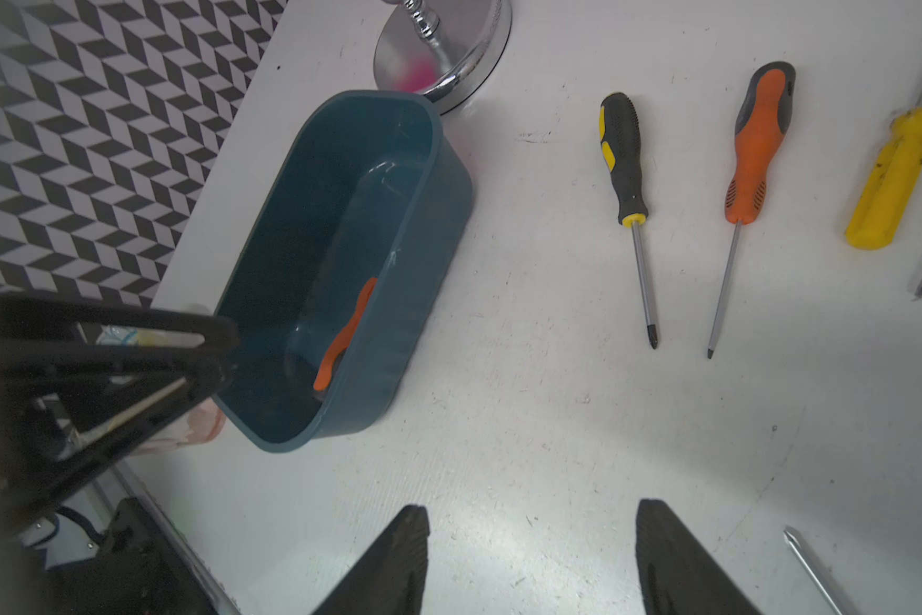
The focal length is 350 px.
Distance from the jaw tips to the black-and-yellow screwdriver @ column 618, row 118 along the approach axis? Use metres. Close to 0.189 metres.
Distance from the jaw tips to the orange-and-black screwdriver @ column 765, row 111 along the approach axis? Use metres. Close to 0.153 metres.
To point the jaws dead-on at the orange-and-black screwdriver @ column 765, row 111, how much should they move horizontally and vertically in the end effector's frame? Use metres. Go 0.131 metres to the right and 0.094 metres up.
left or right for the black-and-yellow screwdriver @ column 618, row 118 The black-and-yellow screwdriver @ column 618, row 118? right.
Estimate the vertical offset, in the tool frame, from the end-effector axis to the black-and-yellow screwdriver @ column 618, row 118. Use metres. The gripper's vertical error to the black-and-yellow screwdriver @ column 618, row 118, expressed in its own frame, is 0.091 metres up.
